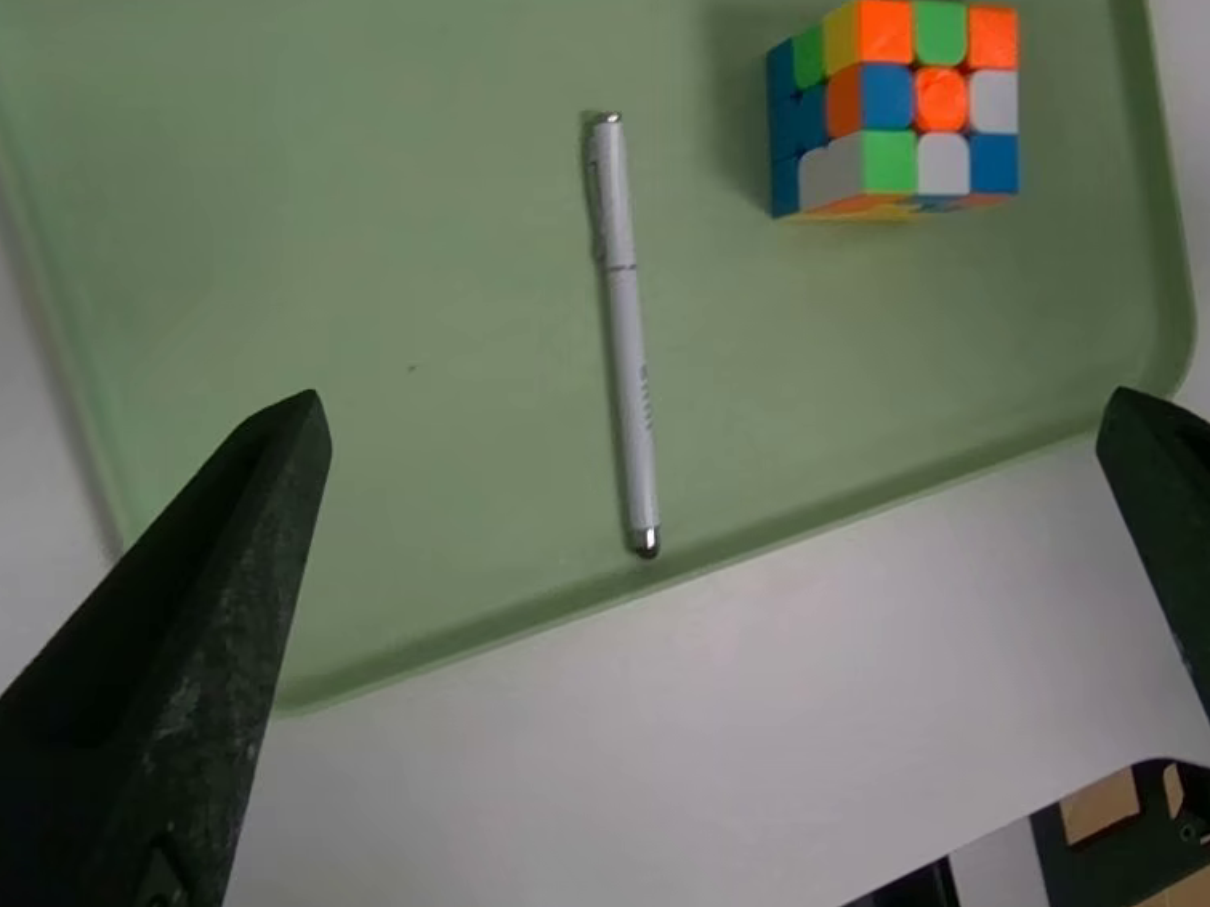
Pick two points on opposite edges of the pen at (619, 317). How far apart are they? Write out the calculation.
Physical size ≈ 14.1 cm
Endpoints: (600, 113), (642, 558)
Apparent size = √((642 − 600)² + (558 − 113)²) = 447 px
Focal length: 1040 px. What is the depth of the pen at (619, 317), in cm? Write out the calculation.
Distance = focal length × physical size ÷ apparent size = 1040 × 14.1 ÷ 447 = 32.8 cm
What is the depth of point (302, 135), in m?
0.295
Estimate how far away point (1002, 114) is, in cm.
30.4
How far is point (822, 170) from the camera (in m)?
0.312
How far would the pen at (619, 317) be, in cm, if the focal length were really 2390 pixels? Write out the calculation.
Distance = focal length × physical size ÷ apparent size = 2390 × 14.1 ÷ 447 = 75.4 cm
